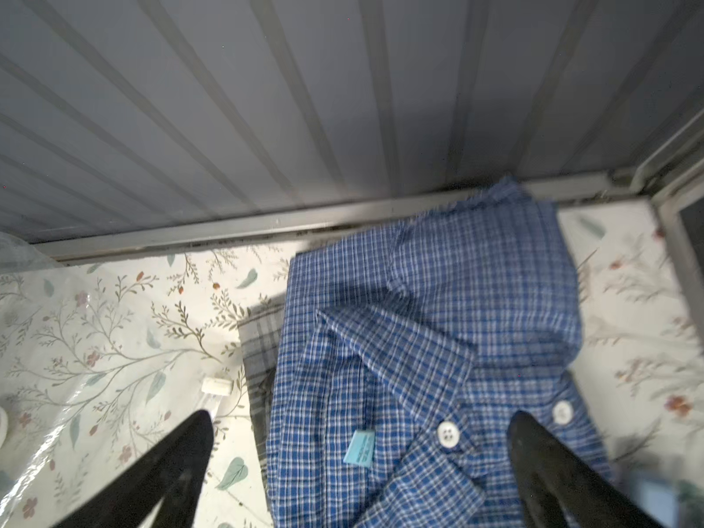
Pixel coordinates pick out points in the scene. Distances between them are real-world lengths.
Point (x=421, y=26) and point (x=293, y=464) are 10.2 inches apart.
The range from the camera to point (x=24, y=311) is 15.2 inches.
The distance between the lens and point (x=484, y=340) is 7.2 inches.
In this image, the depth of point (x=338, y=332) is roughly 8.6 inches.
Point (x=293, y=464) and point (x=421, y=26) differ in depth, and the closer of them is point (x=421, y=26).
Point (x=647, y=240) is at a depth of 9.8 inches.
